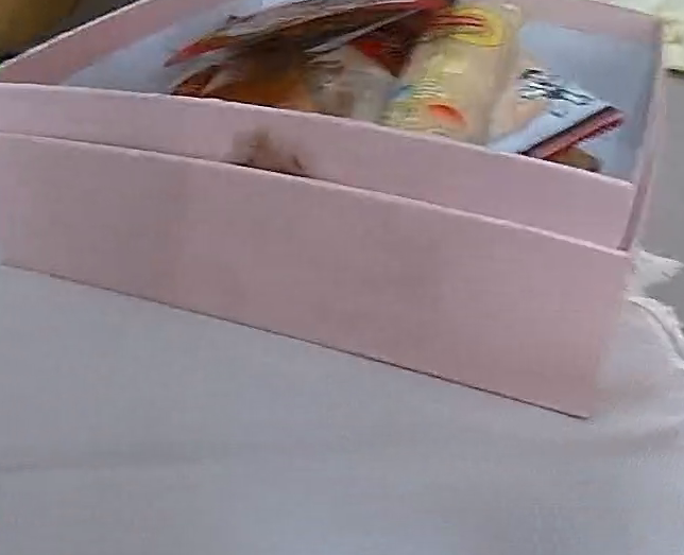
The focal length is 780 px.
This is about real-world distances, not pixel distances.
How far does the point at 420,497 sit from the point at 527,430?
0.037m

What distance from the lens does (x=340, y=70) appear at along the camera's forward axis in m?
0.273

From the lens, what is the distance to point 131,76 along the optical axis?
30.0cm

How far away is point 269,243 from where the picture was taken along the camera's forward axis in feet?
0.691

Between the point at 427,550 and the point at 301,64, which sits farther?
the point at 301,64

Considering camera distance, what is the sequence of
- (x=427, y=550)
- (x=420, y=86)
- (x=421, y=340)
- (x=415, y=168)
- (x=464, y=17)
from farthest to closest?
(x=464, y=17) → (x=420, y=86) → (x=421, y=340) → (x=415, y=168) → (x=427, y=550)

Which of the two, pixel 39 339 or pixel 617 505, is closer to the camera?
pixel 617 505

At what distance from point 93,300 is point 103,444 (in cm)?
6.5

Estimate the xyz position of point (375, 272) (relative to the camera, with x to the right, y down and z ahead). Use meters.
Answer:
(0.008, -0.001, 0.202)

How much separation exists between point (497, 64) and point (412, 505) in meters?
0.154

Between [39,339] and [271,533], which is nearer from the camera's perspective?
[271,533]

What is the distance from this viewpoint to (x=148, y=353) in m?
0.220

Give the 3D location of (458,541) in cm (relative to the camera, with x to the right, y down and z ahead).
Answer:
(2.6, 5.8, 16.7)

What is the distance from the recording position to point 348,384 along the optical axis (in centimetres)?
21.0

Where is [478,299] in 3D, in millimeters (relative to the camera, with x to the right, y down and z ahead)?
(34, 5, 194)

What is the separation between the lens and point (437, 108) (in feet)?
0.760

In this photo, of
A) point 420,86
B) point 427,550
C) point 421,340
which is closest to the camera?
point 427,550

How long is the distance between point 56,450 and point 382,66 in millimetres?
171

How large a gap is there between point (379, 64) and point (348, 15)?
0.069 ft

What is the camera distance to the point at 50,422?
0.195m

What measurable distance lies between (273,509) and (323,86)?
148 mm

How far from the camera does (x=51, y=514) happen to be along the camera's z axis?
17.0cm

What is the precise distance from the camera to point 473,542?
0.167m
